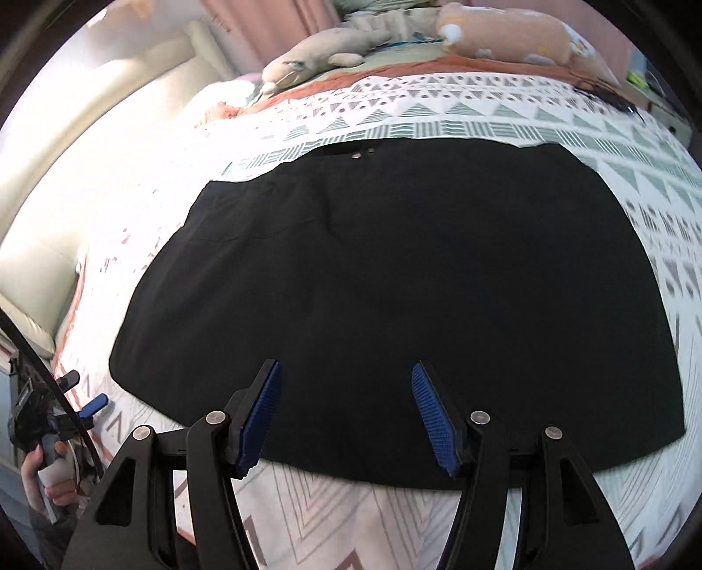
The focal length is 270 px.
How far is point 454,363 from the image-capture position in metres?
0.18

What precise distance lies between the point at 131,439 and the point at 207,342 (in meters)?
0.20

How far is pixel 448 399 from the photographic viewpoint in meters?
0.09

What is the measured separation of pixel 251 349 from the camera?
229 millimetres

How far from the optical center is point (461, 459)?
60mm

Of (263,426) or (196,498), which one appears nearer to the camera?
(196,498)

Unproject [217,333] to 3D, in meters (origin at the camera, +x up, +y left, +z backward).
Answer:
(-0.037, 0.126, -0.249)

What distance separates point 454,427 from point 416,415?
0.353 ft

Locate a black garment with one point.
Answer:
(407, 280)

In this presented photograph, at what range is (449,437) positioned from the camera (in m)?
0.07

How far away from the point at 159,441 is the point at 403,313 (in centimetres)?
18.2

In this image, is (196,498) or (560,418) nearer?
(196,498)

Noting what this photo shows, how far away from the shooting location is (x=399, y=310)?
212 mm

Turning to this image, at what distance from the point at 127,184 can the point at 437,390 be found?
1.19m

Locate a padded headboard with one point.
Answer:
[88,145]

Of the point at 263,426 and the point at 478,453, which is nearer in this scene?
the point at 478,453

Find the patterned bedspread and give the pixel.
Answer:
[333, 522]

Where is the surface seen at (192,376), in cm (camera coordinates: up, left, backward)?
(-7.8, 14.9, -22.9)

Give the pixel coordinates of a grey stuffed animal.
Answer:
[315,53]

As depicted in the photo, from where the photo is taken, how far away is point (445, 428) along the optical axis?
7.4 centimetres

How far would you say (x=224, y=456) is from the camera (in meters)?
0.06
